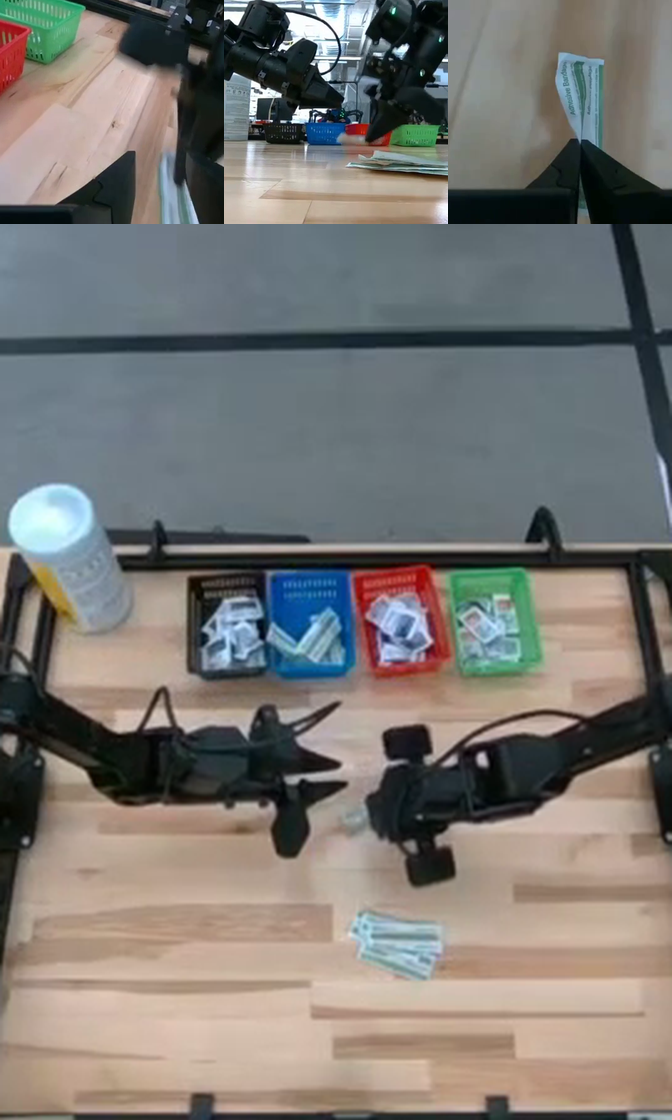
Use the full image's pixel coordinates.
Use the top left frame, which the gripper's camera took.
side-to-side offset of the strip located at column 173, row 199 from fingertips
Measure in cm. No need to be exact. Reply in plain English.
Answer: Roughly 2 centimetres to the right for the strip located at column 173, row 199.
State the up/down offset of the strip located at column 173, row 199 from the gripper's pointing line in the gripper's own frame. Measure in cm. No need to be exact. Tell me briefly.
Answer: Target offset 7 centimetres down.
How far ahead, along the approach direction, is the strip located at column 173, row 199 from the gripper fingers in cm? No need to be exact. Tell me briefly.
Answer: Roughly 6 centimetres.
